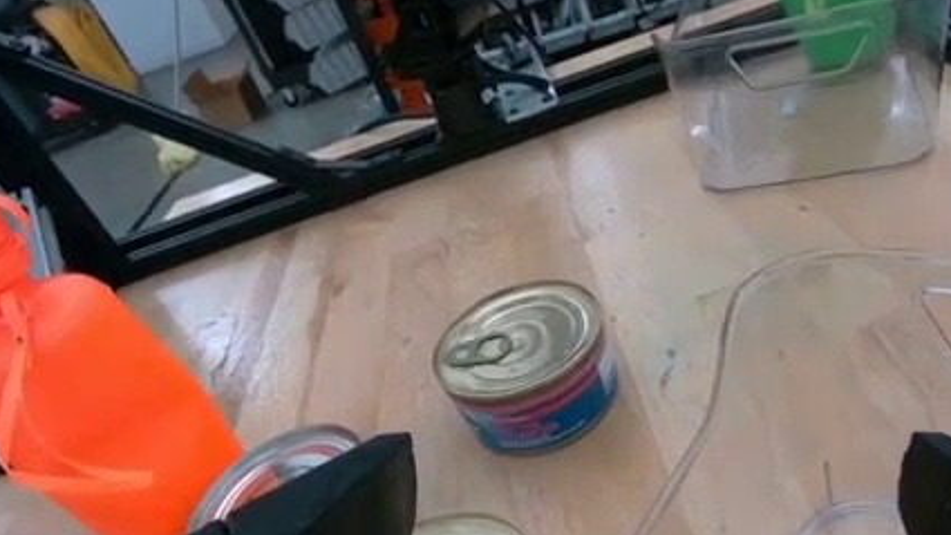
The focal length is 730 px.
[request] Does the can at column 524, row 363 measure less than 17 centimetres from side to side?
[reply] Yes.
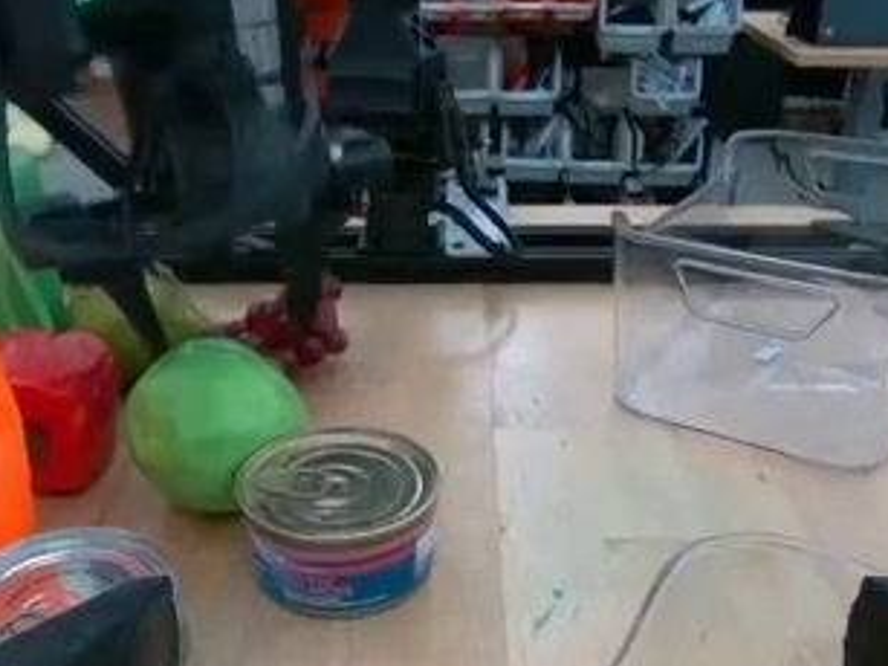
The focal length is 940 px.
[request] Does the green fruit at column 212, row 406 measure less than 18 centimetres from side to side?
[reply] Yes.
